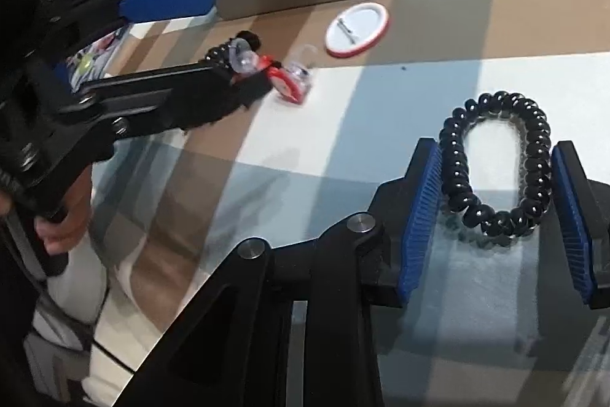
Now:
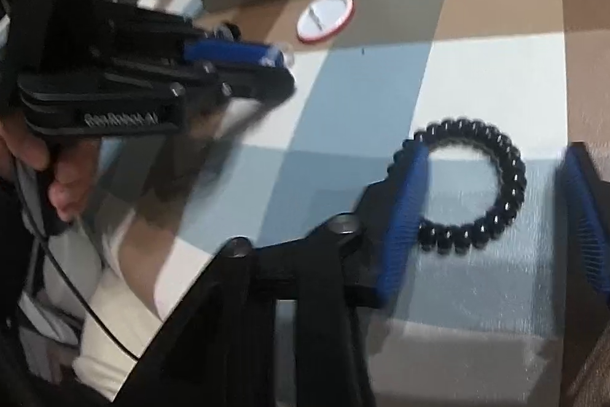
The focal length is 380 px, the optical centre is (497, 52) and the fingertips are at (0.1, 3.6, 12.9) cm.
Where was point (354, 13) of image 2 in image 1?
[389, 25]
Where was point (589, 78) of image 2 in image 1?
out of view
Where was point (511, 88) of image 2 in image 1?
[575, 111]
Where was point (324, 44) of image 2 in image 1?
[358, 59]
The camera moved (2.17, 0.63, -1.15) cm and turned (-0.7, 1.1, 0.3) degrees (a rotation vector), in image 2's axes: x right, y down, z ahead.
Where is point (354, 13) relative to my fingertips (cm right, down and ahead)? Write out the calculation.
Same point in image 1: (389, 25)
Lens distortion: too large to triangulate
Estimated depth ≈ 21.6 cm
Right of the camera ≈ -8.7 cm
Down from the camera ≈ -2.4 cm
Offset = (right, down, depth) - fingertips = (-8.7, -2.4, 21.6) - (0.1, 3.6, 12.9) = (-8.8, -6.0, 8.7) cm
Would the fingertips close on that exact spot? no
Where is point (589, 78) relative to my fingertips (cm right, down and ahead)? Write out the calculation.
Same point in image 1: out of view, so can't triangulate
Estimated depth ≈ 15.2 cm
Right of the camera = (x - centre x) × depth / focal length = (589 - 497) × 15.2 / 380 = 3.7 cm
Down from the camera = (y - centre y) × depth / focal length = (78 - 52) × 15.2 / 380 = 1.0 cm
Offset = (right, down, depth) - fingertips = (3.7, 1.0, 15.2) - (0.1, 3.6, 12.9) = (3.6, -2.6, 2.3) cm
Would the fingertips close on that exact spot? no
